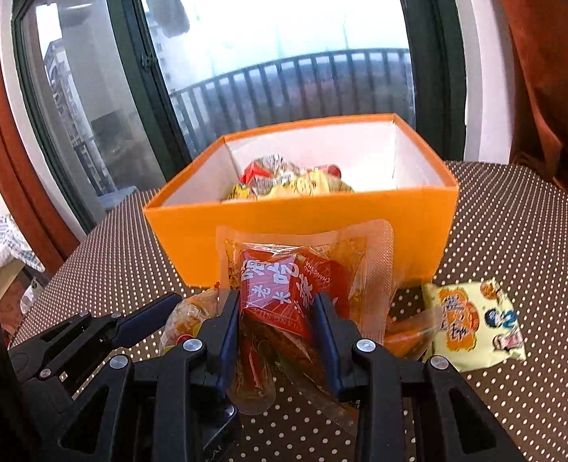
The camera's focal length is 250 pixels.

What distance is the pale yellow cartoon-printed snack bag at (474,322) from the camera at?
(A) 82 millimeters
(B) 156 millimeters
(B)
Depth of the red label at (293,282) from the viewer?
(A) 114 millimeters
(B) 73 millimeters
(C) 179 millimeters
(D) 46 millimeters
(A)
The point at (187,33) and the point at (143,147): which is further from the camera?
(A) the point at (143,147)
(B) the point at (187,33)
(A)
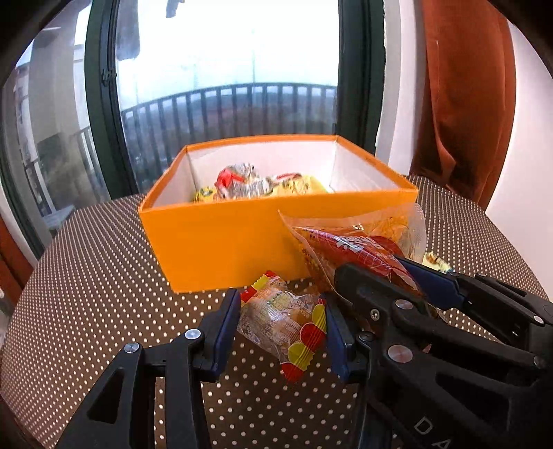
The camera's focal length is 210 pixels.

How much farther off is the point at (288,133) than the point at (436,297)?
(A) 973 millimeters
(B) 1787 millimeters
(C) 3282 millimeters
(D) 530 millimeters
(D)
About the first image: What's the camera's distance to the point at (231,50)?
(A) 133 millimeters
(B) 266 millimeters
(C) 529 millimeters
(C)
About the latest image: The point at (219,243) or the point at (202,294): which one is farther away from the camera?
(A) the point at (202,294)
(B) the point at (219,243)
(A)
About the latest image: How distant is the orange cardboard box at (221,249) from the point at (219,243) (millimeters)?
8 millimeters.
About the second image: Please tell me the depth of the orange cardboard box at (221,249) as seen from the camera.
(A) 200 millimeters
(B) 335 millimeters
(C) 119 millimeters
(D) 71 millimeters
(A)
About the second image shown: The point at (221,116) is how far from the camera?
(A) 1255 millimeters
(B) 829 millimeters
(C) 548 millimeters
(C)
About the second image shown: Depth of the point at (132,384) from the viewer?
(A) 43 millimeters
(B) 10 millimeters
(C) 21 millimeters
(A)
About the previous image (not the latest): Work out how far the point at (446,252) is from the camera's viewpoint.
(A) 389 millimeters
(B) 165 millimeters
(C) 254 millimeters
(C)
